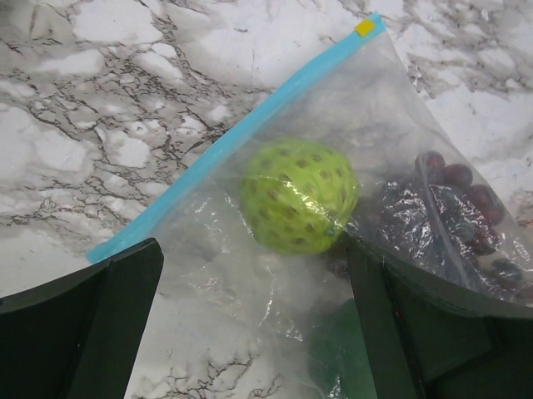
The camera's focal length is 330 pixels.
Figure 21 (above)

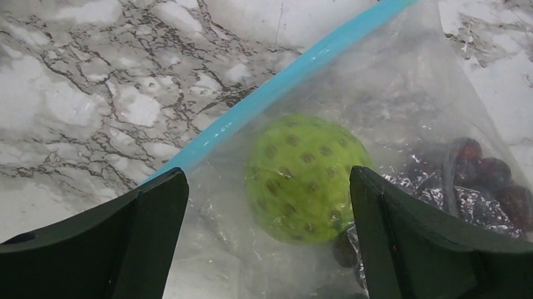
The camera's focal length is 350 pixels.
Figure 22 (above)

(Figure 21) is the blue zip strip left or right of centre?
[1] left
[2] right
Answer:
1
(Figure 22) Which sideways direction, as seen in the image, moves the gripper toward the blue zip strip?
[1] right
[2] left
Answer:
1
